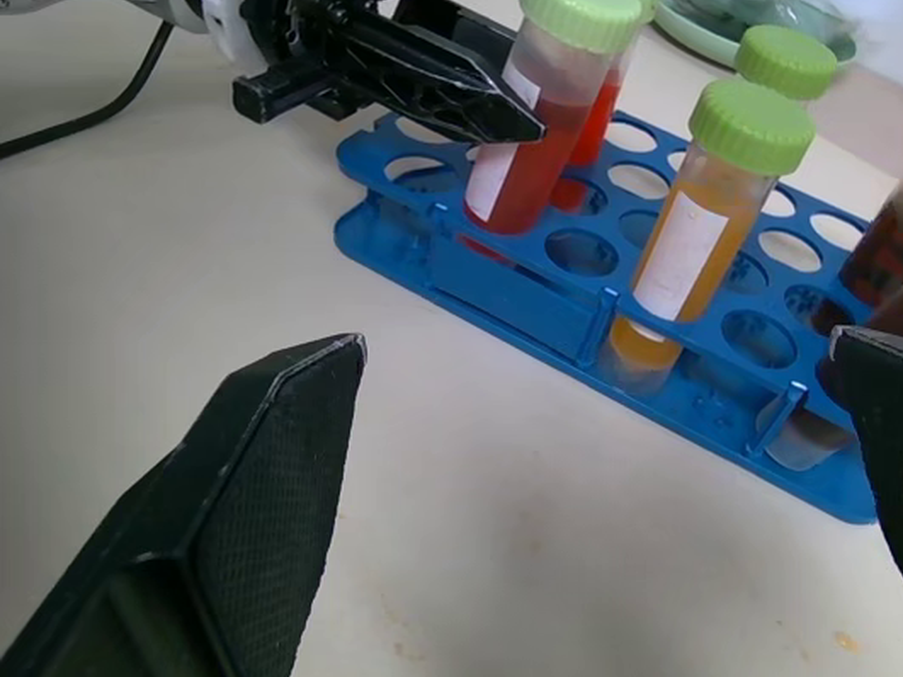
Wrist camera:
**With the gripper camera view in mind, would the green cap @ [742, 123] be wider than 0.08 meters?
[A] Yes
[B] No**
[B] No

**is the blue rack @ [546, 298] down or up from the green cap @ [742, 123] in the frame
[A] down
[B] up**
[A] down

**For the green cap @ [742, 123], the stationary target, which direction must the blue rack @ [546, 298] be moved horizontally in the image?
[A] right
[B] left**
[A] right

